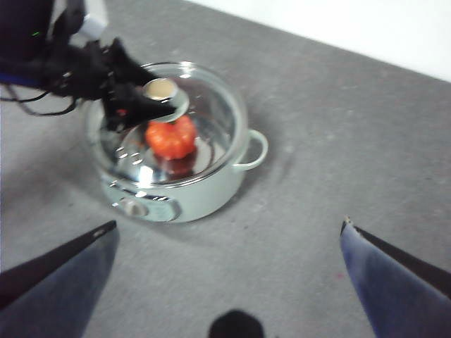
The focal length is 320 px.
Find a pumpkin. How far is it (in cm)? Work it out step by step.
Position in the image: (170, 137)
Opposite edges: (147, 143), (196, 134)
Size in the image = √((196 − 147)² + (143 − 134)²) = 50 px
Actual size ≈ 7.9 cm
Distance = focal length × actual size ÷ size in the image = 320 × 7.9 ÷ 50 = 50.6 cm
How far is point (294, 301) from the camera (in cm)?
46.8
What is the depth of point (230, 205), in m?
0.551
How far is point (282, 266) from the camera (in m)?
0.495
